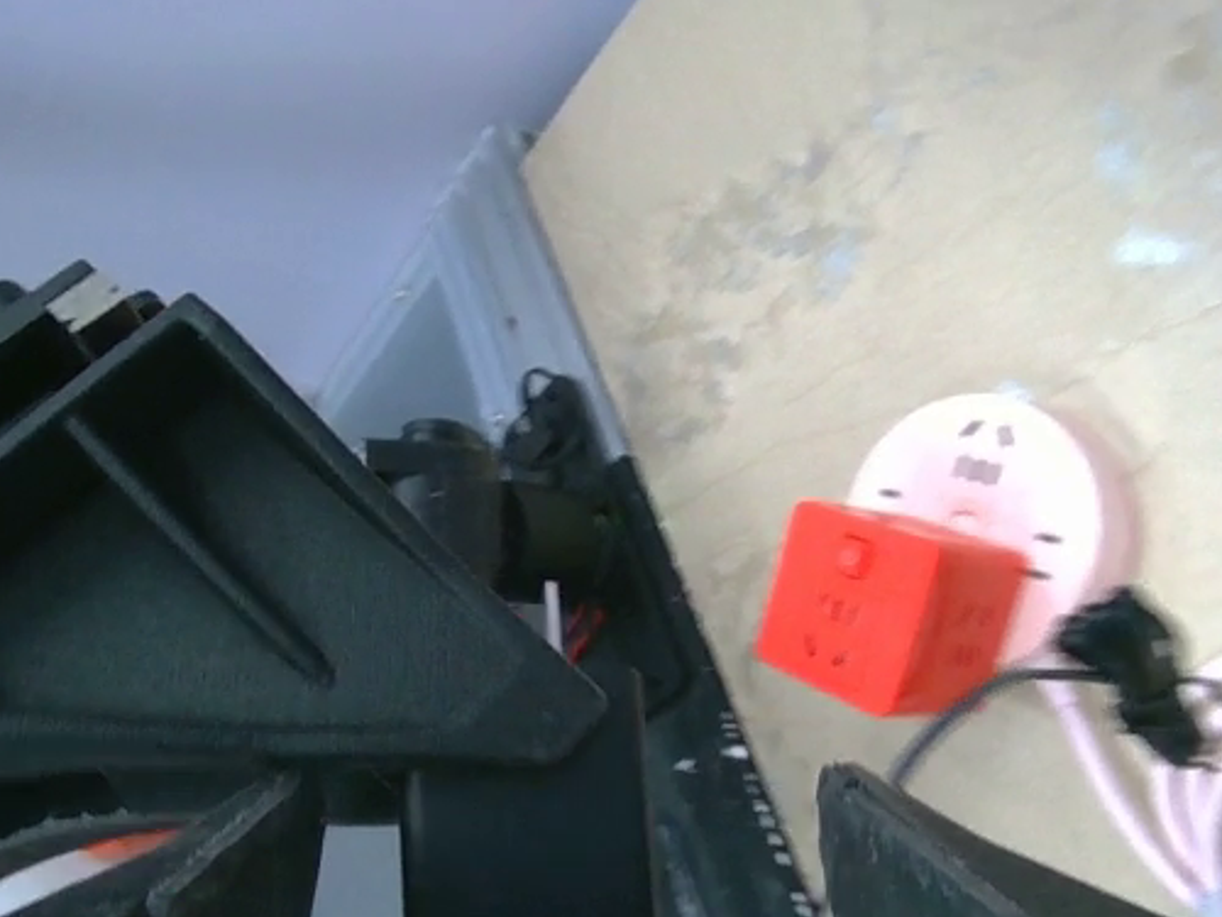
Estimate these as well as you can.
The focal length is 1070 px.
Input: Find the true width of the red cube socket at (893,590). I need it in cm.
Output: Approx. 7.9 cm.
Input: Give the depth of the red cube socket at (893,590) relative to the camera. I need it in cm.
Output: Approx. 33.7 cm.
